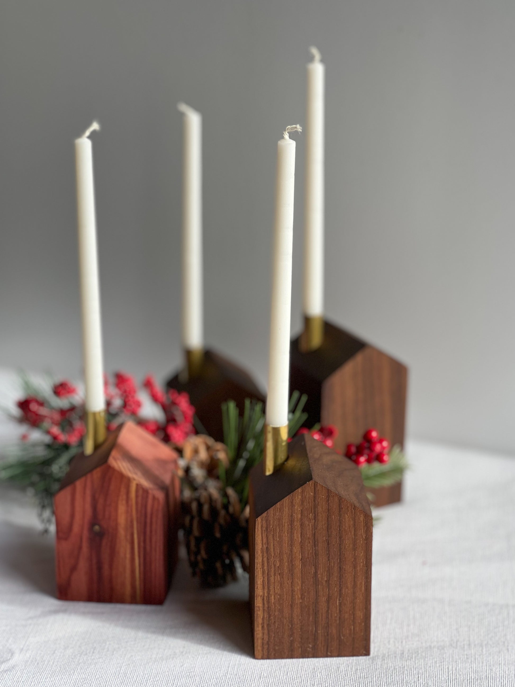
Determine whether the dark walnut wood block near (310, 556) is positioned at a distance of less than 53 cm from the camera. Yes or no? no
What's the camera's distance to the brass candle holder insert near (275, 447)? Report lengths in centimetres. 74.8 cm
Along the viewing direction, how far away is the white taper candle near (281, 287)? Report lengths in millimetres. 717 mm
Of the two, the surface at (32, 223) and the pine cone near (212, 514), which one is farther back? the surface at (32, 223)
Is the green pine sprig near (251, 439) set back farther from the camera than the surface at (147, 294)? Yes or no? no
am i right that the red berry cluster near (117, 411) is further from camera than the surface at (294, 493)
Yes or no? yes
